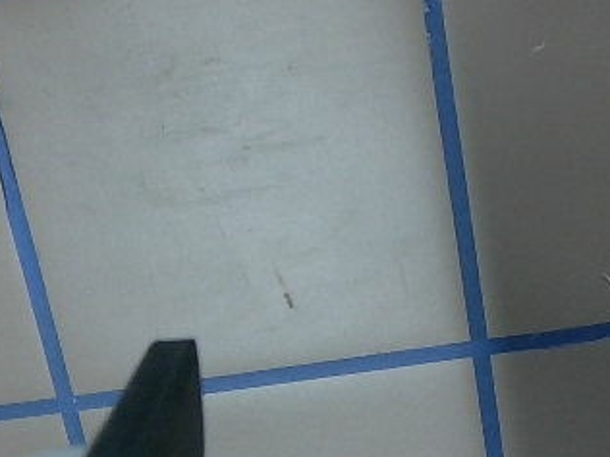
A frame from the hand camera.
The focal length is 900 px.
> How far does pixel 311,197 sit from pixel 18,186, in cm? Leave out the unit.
15.9
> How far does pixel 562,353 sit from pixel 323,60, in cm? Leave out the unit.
21.3
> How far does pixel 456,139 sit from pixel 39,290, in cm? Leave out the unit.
24.7
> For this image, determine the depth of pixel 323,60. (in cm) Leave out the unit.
46.7
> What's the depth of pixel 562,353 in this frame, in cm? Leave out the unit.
50.7
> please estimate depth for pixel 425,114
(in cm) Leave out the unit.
47.0
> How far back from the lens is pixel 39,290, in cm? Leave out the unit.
52.8
